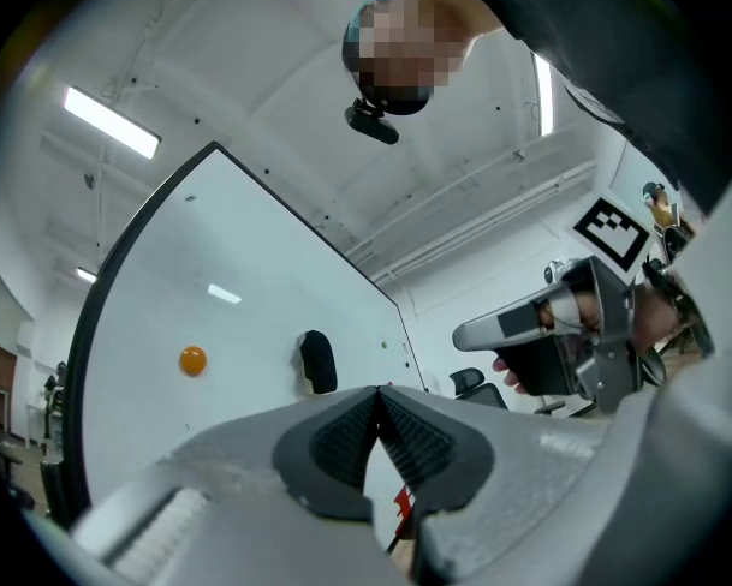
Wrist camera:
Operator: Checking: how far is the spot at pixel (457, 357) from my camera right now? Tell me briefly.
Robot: Maybe 2.21 meters.
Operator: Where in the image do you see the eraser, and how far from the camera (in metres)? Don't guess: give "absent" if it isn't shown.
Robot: (317, 362), 0.29 meters
